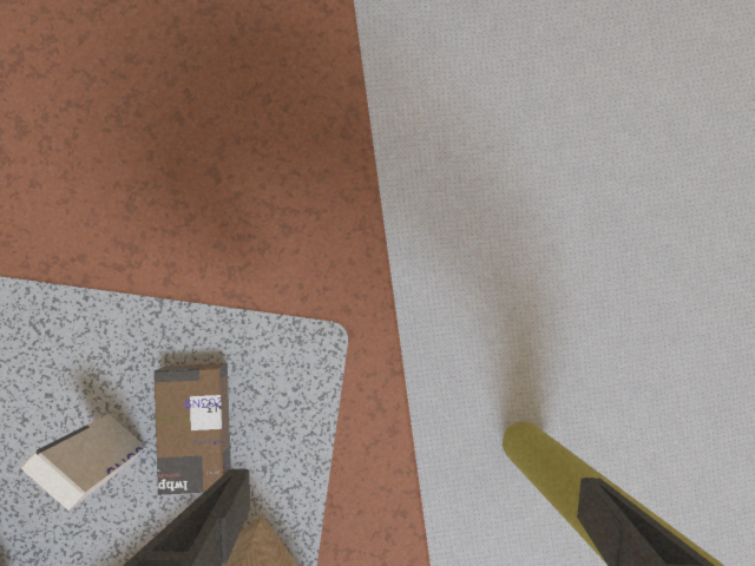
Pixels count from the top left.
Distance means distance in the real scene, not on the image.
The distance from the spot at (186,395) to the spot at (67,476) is 6 cm.
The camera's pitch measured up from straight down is 3 deg.
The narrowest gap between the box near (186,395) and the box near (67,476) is 1 cm.
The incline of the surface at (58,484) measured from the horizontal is 0 deg.
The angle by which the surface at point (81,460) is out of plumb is 0 deg.
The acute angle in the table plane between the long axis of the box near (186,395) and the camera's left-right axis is 88 deg.
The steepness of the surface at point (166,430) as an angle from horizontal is 0 deg.
